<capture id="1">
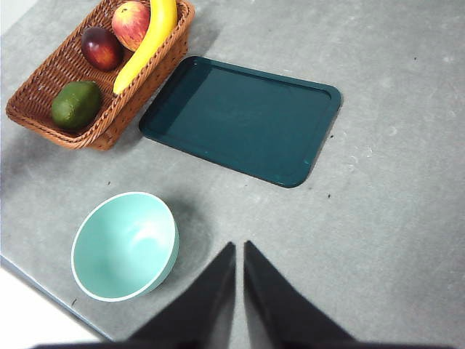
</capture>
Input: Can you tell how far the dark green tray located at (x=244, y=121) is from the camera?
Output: 463 millimetres
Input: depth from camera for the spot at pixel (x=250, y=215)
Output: 399 millimetres
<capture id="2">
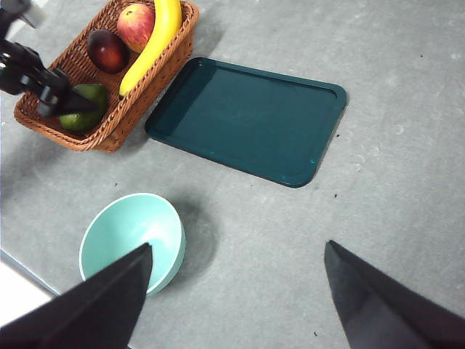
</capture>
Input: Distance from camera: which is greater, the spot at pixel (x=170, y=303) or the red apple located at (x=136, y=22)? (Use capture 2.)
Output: The red apple located at (x=136, y=22)
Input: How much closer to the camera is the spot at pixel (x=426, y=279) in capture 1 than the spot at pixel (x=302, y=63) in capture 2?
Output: 166 millimetres
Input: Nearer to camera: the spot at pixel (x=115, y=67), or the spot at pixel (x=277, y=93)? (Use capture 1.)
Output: The spot at pixel (x=277, y=93)
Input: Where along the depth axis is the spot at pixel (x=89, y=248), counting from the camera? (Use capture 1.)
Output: 378 millimetres
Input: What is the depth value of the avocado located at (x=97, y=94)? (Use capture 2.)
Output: 509 millimetres
